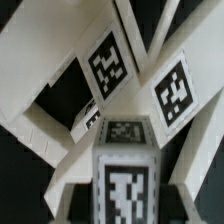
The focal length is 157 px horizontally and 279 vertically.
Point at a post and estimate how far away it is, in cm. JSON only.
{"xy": [125, 165], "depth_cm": 7.0}
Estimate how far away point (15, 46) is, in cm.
10.6
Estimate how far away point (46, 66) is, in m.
0.11
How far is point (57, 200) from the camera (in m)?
0.13
